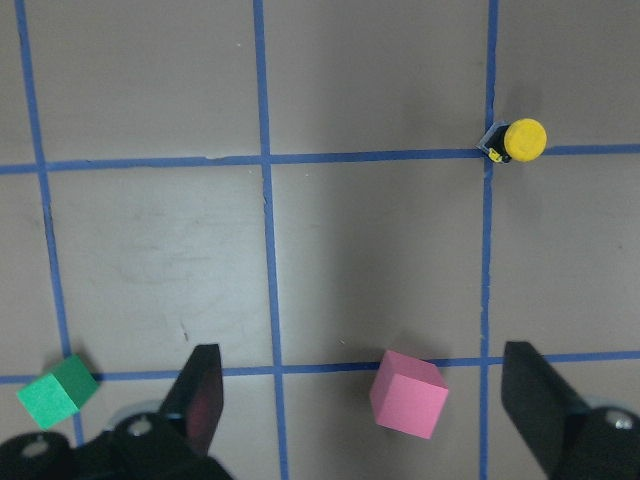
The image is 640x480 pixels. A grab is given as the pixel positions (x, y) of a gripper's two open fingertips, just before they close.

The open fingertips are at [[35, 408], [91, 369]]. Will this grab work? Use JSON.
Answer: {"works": true}

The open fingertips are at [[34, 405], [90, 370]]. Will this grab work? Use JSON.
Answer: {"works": true}

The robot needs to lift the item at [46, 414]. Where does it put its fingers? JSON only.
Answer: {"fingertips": [[30, 370], [81, 415]]}

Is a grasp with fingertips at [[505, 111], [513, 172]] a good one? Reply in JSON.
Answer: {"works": true}

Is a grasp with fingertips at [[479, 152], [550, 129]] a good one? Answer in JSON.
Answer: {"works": true}

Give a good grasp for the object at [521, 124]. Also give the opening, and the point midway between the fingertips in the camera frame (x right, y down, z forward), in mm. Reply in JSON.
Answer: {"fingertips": [[502, 164], [527, 116]], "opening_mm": 48, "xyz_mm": [174, -91, 437]}

